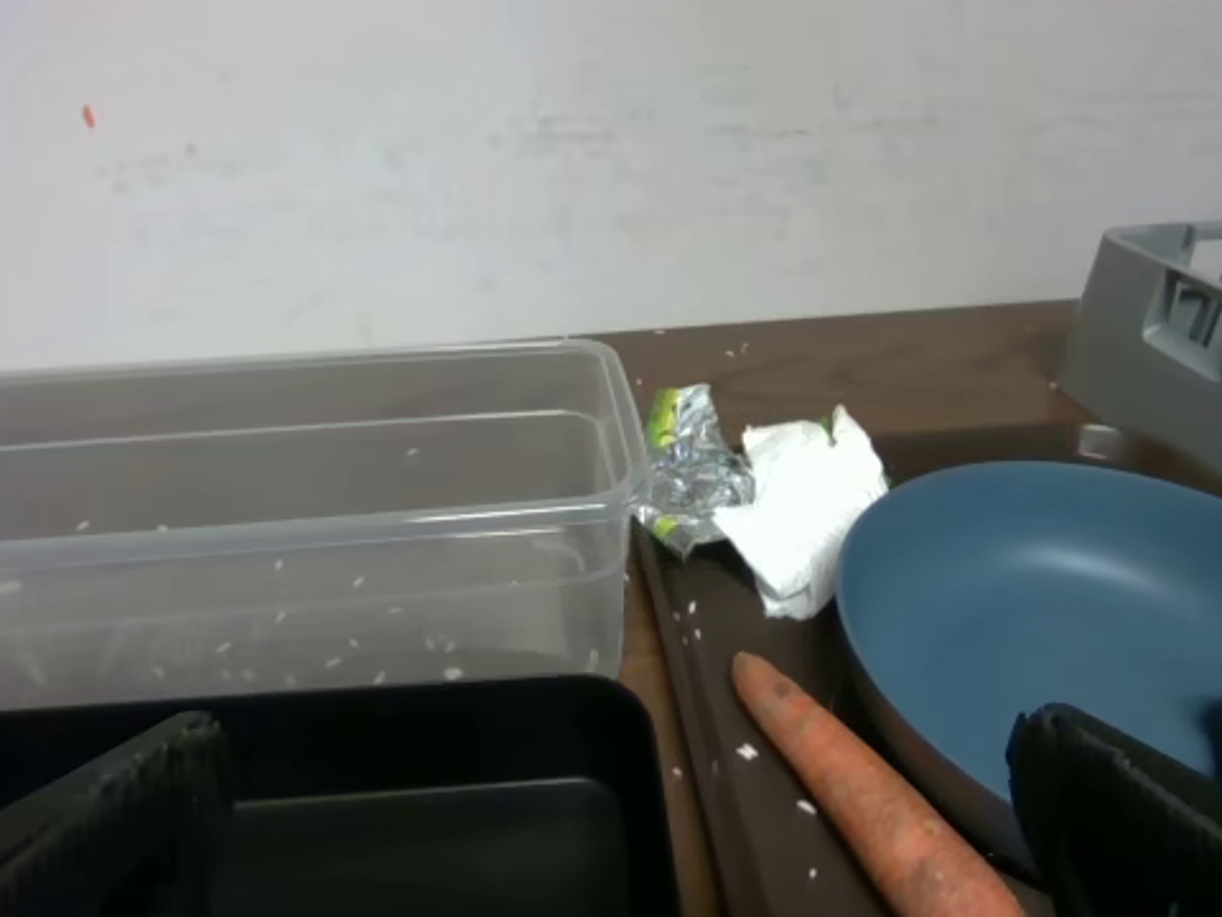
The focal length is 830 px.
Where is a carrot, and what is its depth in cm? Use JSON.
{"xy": [933, 877], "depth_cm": 22.3}
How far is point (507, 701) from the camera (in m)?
0.268
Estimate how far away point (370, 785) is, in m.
0.275
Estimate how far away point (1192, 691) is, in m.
0.311
